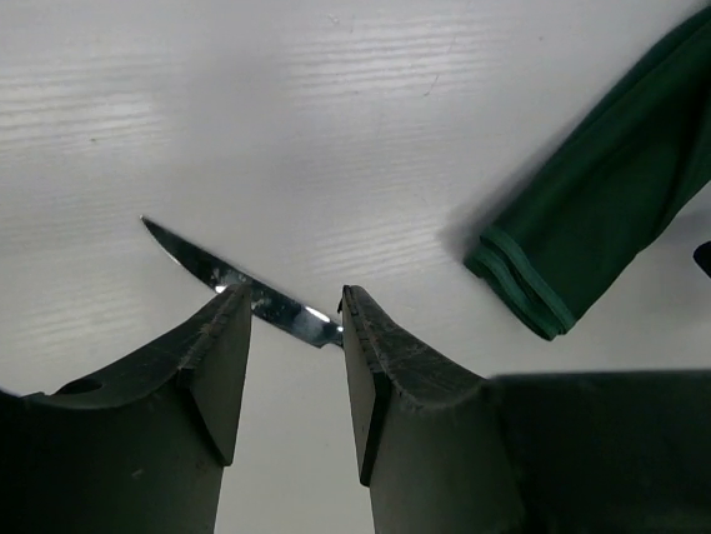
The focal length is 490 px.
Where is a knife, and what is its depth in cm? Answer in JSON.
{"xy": [279, 309], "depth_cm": 25.3}
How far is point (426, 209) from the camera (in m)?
0.259
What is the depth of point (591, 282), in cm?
26.8
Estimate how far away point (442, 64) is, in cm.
24.2
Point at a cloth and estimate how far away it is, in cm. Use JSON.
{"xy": [634, 161], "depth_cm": 25.9}
